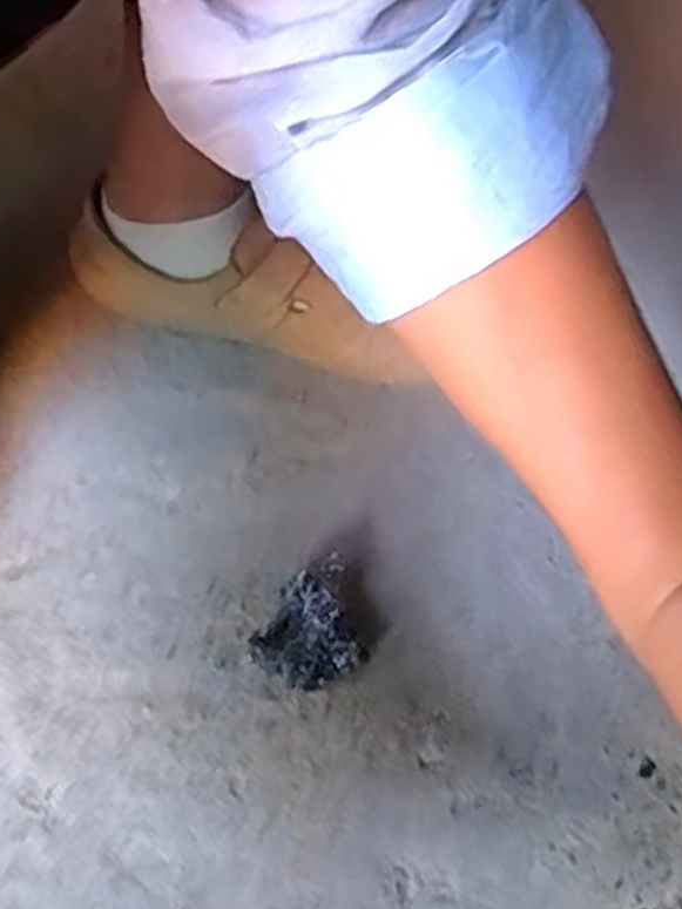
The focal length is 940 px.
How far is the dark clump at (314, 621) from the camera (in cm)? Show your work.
Edge pixels: (250, 656), (347, 606)
Actual size ≈ 5.6 cm
Apparent size = √((347 - 250)² + (656 - 606)²) = 109 px
Depth = focal length · actual size / apparent size = 940 · 5.6 / 109 = 48.3 cm
